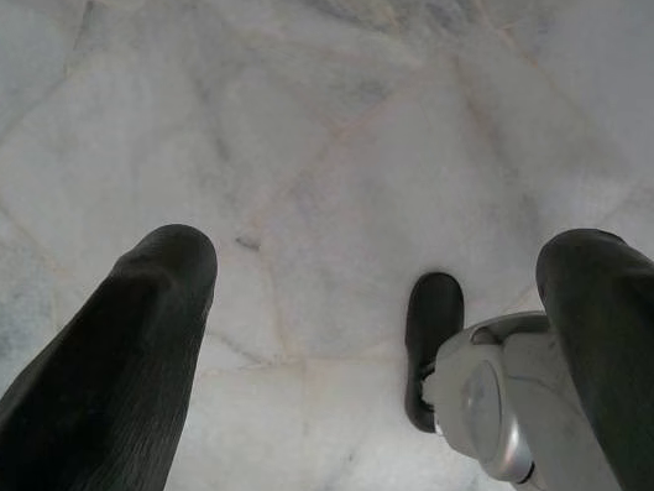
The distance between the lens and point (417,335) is 584 millimetres.
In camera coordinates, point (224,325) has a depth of 627 millimetres.
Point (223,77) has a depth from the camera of 626 millimetres.
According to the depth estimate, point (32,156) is 638 millimetres from the camera.
